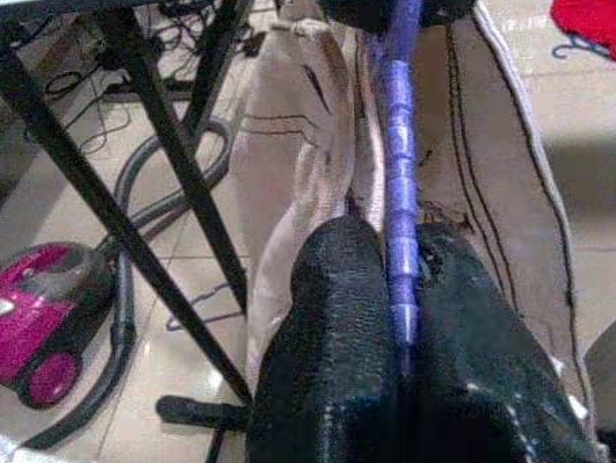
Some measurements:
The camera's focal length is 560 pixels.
point (137, 255) further than 300 millimetres from cam Answer: yes
I'm wondering how far point (613, 435) is from point (580, 52). Report lengths in mm. Write numbers in words. Answer: one thousand one hundred thirty-nine millimetres
Where along the depth axis is point (580, 52), counting from the camera in mm? Write numbers in words. Answer: one thousand two hundred ninety-six millimetres
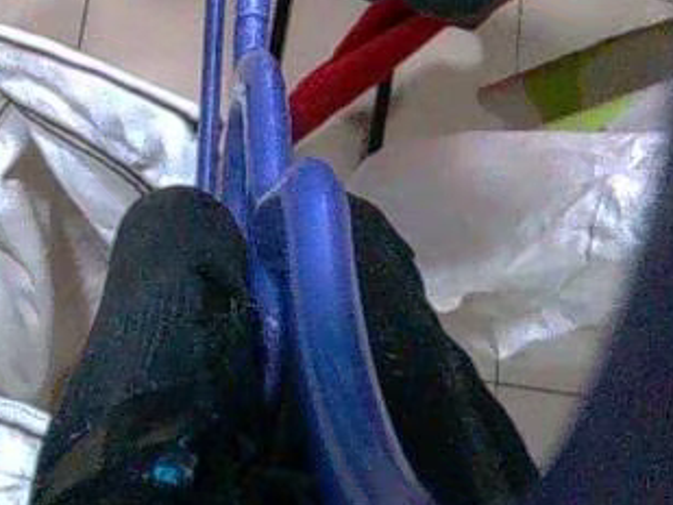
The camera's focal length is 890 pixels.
point (390, 392) further than 50 millimetres from cam Answer: yes
I'm wondering how far point (366, 438) is from point (245, 244). Report lengths in mm. Write numbers in words. Answer: twenty-six millimetres
Where along the depth axis is point (255, 286), counting from the camera in mm? Write numbers in words. Answer: eighty millimetres
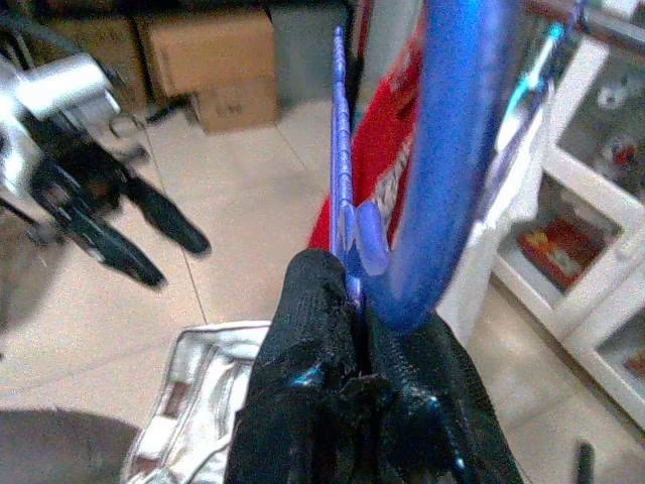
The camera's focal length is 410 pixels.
point (621, 130) further than 400 millimetres from cam Answer: yes
I'm wondering how far point (611, 375) is from point (536, 333). Report lengths in mm. Write numbers in words. Answer: one hundred eighty-six millimetres
Where along the depth axis is point (611, 375), counting from the camera in mm? Write numbers in words. Answer: nine hundred twenty-eight millimetres
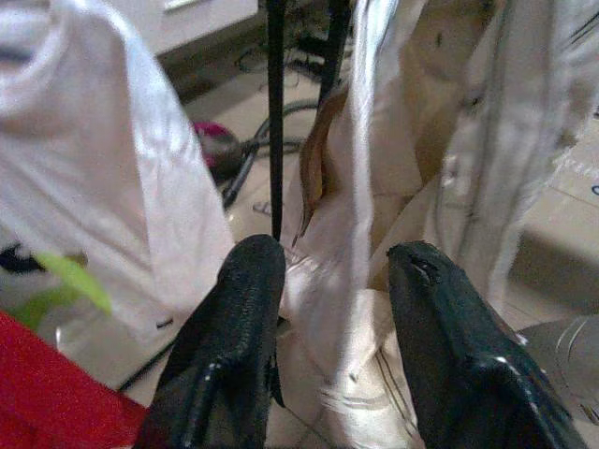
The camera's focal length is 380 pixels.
point (39, 108) further than 100 millimetres from cam Answer: yes
I'm wondering how far point (39, 108) is from point (229, 306). Report lengths in mm. Write numbers in words. Answer: three hundred fourteen millimetres
Where along the depth axis is point (175, 180), counting from the camera in mm? Write numbers in words. Answer: three hundred twenty-seven millimetres
